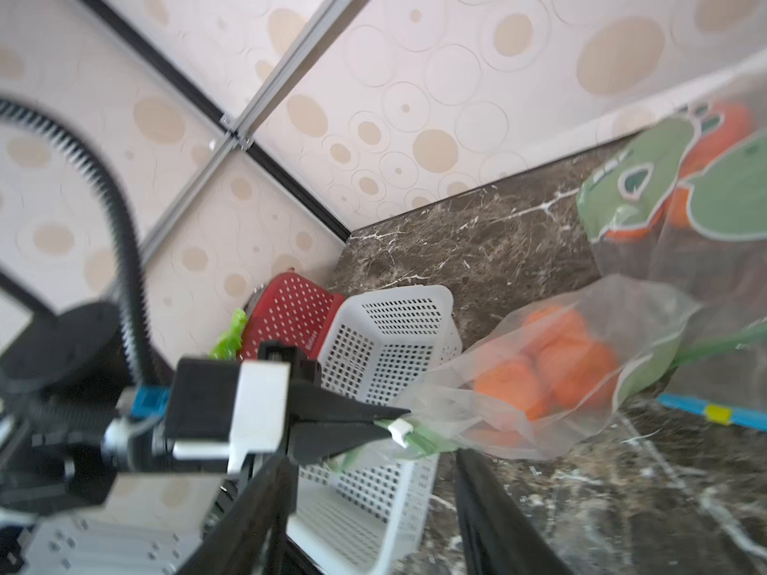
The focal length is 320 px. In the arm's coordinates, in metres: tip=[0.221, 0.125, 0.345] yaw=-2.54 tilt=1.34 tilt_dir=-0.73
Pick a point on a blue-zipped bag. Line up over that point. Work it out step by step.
Blue-zipped bag: pixel (735, 415)
Spot straight below the gripper: (658, 573)
Offset right in the image ≈ 0.104 m
Offset up in the image ≈ 0.080 m
Image right, in the arm's axes = (cos(yaw), sin(yaw)) = (cos(-2.54), sin(-2.54)) = (-0.824, -0.566)
Image up, in the arm's axes = (-sin(yaw), cos(yaw)) = (0.566, -0.824)
Move = offset right × image right + offset up × image up = 0.104 × (-0.824, -0.566) + 0.080 × (0.566, -0.824) = (-0.040, -0.125) m
Target = tip + move = (0.221, 0.125) + (-0.040, -0.125) = (0.181, 0.000) m
Length of the move = √((-0.040)² + (-0.125)²) = 0.131 m
Lined up to begin with (within 0.02 m)? 0.131 ≥ 0.02, so no
